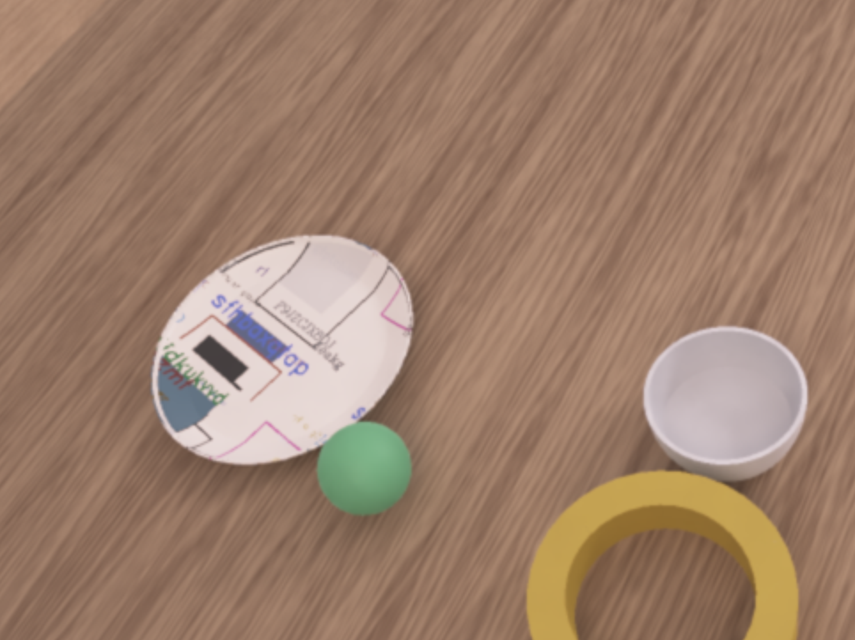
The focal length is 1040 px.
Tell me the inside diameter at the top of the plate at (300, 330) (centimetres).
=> 14.2
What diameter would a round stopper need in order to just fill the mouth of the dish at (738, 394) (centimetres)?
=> 6.6
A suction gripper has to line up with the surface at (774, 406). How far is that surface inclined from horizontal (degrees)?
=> 0
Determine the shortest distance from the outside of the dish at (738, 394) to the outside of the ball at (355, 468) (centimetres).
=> 11.0
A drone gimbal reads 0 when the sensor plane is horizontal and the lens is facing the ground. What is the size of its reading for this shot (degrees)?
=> 40
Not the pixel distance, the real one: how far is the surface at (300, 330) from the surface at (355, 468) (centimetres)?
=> 12.7
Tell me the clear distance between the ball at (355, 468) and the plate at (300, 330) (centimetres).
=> 1.1
